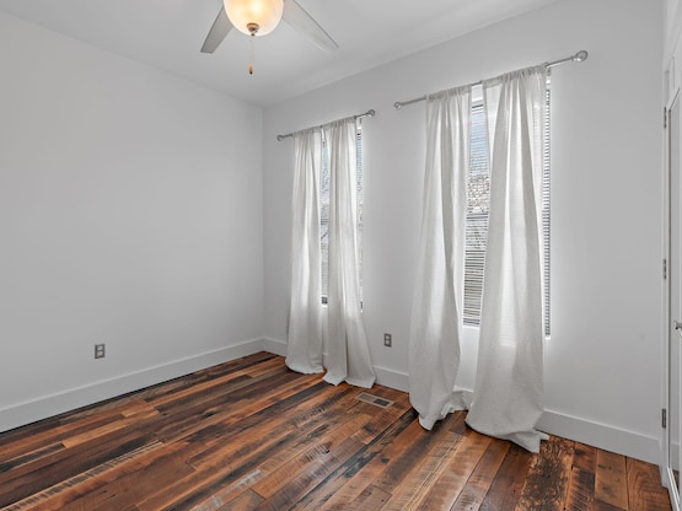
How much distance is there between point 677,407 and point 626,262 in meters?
0.80

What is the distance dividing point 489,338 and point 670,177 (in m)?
1.27

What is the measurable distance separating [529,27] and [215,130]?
9.03 feet

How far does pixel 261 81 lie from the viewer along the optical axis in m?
3.45

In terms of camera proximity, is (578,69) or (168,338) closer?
(578,69)

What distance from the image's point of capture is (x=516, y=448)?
7.57 feet

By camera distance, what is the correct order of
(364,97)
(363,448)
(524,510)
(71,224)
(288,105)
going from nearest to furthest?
(524,510) < (363,448) < (71,224) < (364,97) < (288,105)

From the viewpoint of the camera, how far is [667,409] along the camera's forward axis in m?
1.95

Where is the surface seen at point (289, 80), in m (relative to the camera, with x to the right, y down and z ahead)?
(-0.49, -1.63, 3.45)

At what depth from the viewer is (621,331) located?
7.34 ft

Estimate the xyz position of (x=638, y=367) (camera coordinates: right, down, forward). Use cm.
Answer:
(168, 64, 220)

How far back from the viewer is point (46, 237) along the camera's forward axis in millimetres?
2557

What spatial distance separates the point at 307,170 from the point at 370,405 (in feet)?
7.19

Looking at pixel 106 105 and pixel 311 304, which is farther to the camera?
pixel 311 304

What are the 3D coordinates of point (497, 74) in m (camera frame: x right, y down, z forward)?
(1.06, -1.24, 2.59)

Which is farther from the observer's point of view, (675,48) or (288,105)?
(288,105)

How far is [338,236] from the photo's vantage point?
3.34 m

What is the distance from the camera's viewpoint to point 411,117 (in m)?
3.00

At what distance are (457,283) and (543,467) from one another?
3.87 ft

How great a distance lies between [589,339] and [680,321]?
2.53 feet

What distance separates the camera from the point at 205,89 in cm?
355

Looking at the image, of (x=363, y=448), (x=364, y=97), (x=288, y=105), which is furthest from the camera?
(x=288, y=105)

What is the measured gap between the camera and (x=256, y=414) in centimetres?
271
